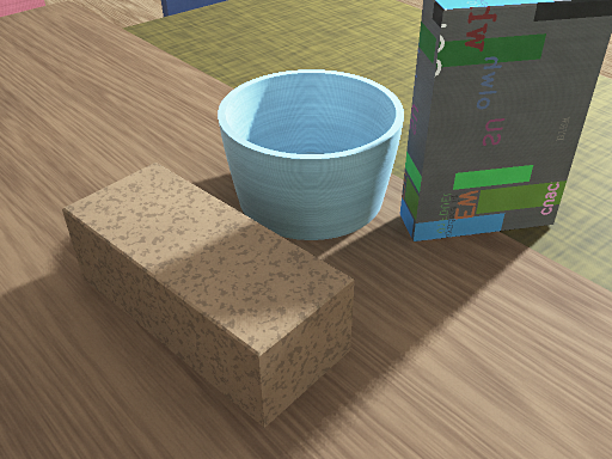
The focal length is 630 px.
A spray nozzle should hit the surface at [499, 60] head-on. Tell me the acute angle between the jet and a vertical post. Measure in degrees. 90
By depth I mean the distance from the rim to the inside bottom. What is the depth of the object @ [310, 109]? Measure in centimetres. 4.7
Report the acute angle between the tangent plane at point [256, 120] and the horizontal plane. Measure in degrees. 83
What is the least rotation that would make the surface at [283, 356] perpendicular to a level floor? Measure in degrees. 0
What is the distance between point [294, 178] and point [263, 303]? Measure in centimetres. 8.0
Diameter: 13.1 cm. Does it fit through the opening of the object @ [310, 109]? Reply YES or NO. NO
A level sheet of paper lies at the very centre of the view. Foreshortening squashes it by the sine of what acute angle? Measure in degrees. 39
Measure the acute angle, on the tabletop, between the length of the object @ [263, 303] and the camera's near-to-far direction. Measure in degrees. 47
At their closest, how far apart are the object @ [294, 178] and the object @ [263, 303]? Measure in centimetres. 2.6
